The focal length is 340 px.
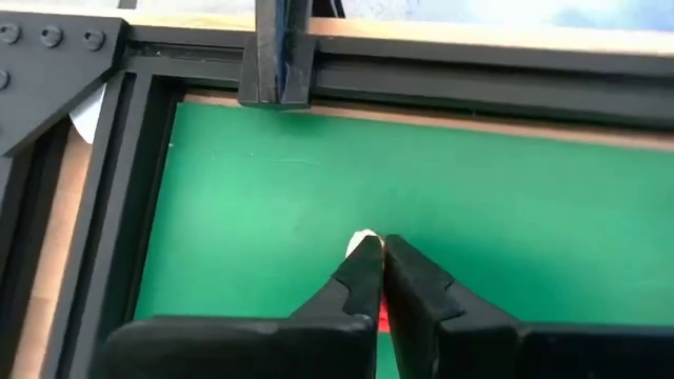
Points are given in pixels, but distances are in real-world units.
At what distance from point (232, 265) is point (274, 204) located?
0.03m

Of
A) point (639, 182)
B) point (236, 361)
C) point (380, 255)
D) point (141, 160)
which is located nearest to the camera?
point (236, 361)

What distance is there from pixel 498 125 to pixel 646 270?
0.07 metres

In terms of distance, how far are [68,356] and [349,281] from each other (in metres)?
0.12

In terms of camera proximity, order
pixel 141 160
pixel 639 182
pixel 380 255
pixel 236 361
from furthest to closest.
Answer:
1. pixel 141 160
2. pixel 639 182
3. pixel 380 255
4. pixel 236 361

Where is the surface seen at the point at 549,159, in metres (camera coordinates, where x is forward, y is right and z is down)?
(0.120, 0.075, -0.012)

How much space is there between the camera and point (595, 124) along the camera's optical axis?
119mm

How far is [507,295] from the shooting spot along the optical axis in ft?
0.39

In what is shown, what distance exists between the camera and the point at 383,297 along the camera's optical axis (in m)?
0.09

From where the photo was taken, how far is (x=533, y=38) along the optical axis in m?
0.12

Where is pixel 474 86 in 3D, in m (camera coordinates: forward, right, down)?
(0.114, 0.045, -0.035)

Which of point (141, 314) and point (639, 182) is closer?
point (639, 182)

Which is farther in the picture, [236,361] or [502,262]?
[502,262]

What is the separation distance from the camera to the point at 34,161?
5.83 inches

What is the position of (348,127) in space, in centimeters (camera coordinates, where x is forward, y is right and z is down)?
(13.4, 0.3, -2.5)

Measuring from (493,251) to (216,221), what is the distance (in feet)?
0.35

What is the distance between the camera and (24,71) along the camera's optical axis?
13.8 cm

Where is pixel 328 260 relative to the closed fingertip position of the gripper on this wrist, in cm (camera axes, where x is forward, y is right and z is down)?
(2.1, -1.5, 0.7)

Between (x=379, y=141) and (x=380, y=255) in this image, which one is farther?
(x=379, y=141)

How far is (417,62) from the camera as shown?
11.8 centimetres

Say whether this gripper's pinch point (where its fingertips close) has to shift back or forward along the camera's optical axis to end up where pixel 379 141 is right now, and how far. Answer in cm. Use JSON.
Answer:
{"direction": "forward", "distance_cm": 2.2}

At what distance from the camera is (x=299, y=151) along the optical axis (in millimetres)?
136

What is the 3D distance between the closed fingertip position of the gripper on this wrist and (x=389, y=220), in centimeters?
2.1

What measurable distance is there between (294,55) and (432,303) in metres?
0.09

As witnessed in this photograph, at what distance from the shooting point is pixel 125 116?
13.7cm

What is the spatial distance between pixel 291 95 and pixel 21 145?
0.12 m

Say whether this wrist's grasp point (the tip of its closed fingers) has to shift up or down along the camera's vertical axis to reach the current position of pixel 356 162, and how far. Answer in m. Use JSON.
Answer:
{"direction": "up", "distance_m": 0.030}
